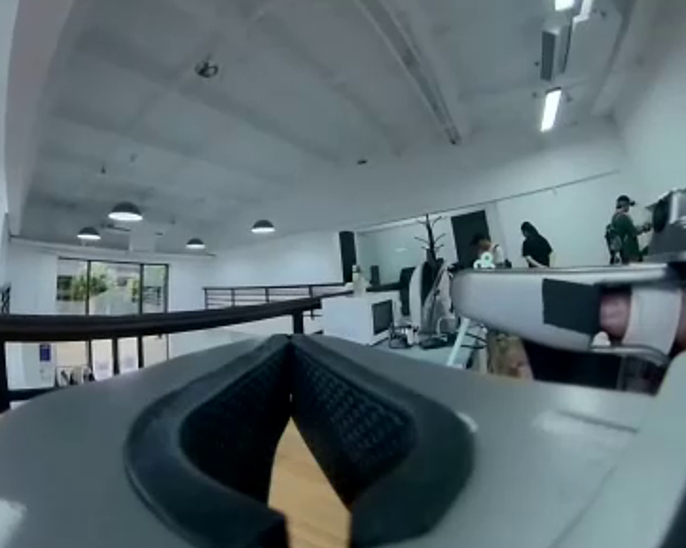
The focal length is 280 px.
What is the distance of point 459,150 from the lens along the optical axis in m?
5.462

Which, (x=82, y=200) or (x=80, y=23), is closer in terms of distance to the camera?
(x=80, y=23)

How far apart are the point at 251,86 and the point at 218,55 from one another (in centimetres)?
70.8

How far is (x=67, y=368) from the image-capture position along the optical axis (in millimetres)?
5539

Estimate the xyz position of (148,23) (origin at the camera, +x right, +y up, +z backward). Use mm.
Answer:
(-1949, 2484, -1756)

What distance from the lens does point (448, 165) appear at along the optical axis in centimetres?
559.7

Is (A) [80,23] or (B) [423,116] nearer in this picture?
(A) [80,23]

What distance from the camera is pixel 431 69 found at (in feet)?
9.572

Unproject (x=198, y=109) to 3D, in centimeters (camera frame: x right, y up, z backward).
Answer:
(-214.5, 240.7, -341.4)

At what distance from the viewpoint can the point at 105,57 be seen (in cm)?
197.9

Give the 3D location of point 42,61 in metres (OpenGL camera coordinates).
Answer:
(-1.471, 0.961, -0.670)

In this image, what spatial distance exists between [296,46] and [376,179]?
386.4 cm

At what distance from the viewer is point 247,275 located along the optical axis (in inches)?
285.16

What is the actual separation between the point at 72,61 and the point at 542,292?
439.3 centimetres

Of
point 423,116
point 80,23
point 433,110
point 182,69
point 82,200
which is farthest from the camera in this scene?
point 82,200

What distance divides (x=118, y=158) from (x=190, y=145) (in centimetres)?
159.3

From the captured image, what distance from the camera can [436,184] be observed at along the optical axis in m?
5.741

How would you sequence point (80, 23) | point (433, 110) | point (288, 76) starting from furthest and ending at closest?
point (433, 110), point (288, 76), point (80, 23)

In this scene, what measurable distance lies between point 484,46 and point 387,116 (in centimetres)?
199.8

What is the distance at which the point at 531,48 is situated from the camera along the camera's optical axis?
2.763 metres

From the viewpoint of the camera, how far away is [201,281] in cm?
732.2

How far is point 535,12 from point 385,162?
13.744 ft

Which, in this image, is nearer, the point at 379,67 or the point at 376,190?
the point at 379,67
